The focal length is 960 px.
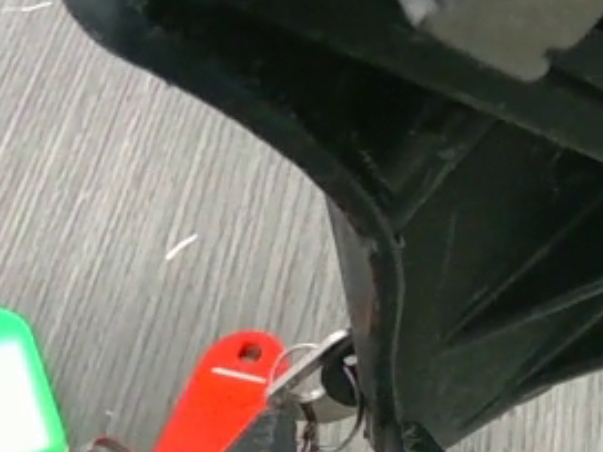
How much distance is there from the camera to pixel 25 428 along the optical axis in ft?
0.67

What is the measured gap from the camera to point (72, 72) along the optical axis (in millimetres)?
275

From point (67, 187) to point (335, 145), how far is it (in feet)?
0.61

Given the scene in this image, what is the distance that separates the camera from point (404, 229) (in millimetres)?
97

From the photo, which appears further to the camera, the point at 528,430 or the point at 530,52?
the point at 528,430

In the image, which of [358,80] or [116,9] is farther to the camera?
[358,80]

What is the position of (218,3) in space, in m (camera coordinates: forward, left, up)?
(0.066, 0.005, 0.015)

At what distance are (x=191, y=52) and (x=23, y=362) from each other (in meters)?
0.16

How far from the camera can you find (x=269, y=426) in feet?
0.44

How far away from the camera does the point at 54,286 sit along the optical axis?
236mm

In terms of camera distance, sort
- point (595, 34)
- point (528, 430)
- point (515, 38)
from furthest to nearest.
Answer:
point (528, 430), point (595, 34), point (515, 38)

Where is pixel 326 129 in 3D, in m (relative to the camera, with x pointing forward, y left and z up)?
(0.077, -0.002, 0.007)

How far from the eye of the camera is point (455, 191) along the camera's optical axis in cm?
10.1

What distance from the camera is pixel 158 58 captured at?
0.06 m

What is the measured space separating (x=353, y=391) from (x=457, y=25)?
4.03 inches

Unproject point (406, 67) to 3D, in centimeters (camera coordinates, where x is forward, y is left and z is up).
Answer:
(6.9, -0.8, 1.1)

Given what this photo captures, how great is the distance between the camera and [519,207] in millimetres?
112

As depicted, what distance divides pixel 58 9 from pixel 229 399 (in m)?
0.14

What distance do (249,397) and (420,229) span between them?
114 millimetres

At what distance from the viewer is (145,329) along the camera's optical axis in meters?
0.23

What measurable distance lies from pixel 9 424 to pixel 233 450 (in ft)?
0.33

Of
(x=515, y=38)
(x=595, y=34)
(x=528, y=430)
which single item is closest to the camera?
(x=515, y=38)
